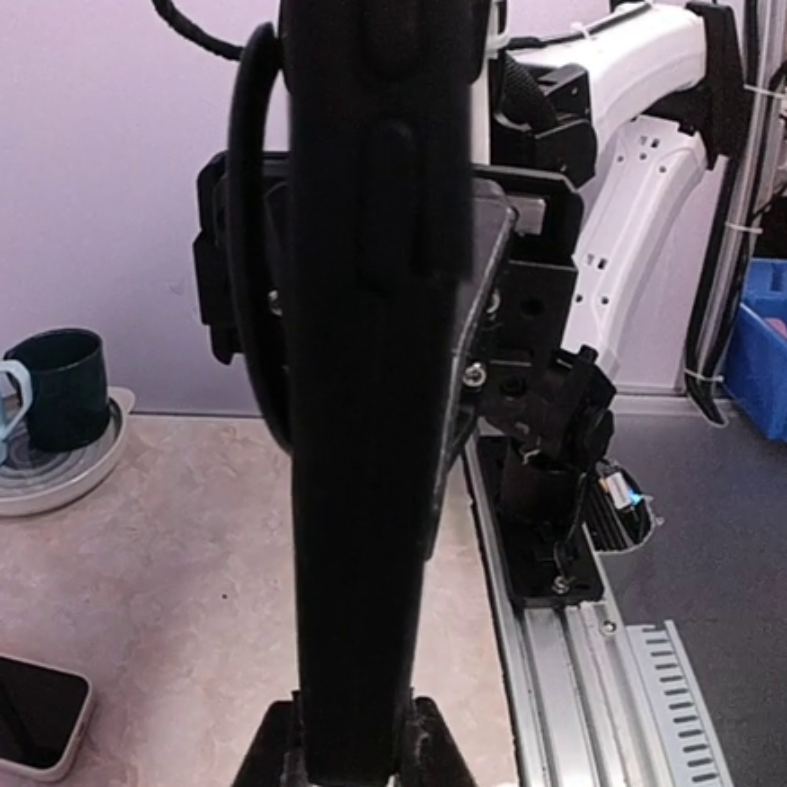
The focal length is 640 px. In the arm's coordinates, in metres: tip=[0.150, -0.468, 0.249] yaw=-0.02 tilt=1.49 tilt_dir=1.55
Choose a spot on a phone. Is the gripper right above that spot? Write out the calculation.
Phone: at (9, 714)
Spot straight below the gripper: below the picture
Gap right in the picture ≈ -0.195 m
Gap up in the picture ≈ 0.123 m
Picture right, in the arm's axes = (cos(yaw), sin(yaw)) = (cos(-0.02), sin(-0.02)) = (1.000, -0.020)
Picture up, in the arm's axes = (-sin(yaw), cos(yaw)) = (0.020, 1.000)
Move = gap right · picture right + gap up · picture up = -0.195 · (1.000, -0.020) + 0.123 · (0.020, 1.000) = (-0.193, 0.127) m
Goal = tip + move = (0.150, -0.468) + (-0.193, 0.127) = (-0.043, -0.341) m
Distance to move = √((-0.193)² + 0.127²) = 0.231 m
Lined up (within 0.02 m)? 0.231 ≥ 0.02, so no
